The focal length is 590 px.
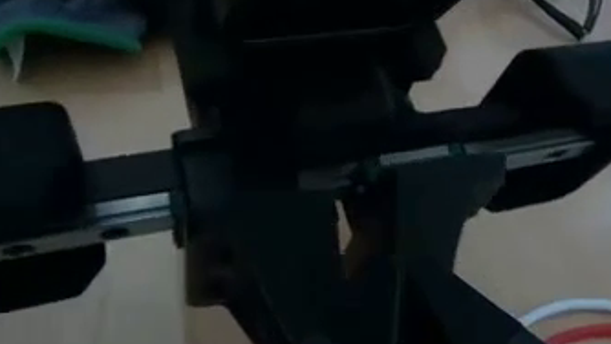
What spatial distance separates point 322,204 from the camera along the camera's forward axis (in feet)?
0.439

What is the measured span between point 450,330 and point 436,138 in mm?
80

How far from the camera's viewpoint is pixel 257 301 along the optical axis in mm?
133

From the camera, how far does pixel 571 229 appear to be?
28.7 cm

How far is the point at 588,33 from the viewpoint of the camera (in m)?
0.410

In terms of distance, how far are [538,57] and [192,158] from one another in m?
0.093

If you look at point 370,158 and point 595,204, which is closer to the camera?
point 370,158

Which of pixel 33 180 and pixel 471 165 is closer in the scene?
pixel 33 180

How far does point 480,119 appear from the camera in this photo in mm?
153

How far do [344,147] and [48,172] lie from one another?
6.4 centimetres

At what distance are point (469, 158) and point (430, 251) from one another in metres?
0.026

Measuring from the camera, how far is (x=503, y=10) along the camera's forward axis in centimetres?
41.7

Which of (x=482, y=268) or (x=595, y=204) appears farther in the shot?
(x=595, y=204)

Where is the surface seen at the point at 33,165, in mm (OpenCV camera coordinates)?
(-53, -1, 119)

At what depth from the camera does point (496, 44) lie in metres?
0.387

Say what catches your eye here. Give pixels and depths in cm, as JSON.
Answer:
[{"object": "grey-green cloth", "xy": [39, 0], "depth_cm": 29.7}]

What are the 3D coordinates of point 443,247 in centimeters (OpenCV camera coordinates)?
(3.3, 1.8, 14.0)

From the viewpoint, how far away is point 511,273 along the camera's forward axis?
0.263 m
